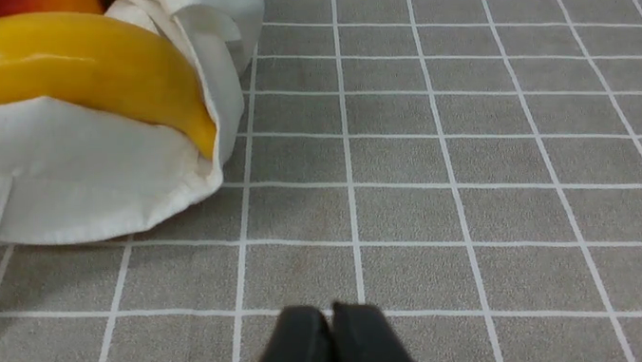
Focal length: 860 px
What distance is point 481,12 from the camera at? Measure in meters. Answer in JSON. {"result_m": 0.558}
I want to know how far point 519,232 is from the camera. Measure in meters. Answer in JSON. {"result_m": 0.393}
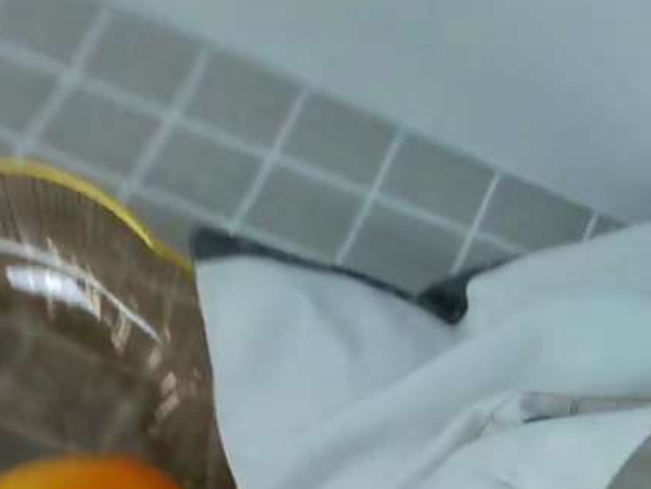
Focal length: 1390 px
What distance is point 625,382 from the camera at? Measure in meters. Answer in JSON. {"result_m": 0.424}
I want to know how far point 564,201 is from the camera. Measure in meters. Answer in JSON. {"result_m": 0.610}
